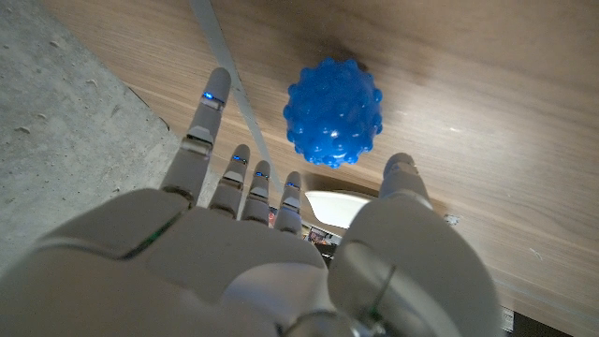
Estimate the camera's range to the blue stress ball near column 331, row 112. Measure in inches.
Roughly 4.3in from the viewpoint.
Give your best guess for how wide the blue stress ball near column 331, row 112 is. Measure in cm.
5.5cm
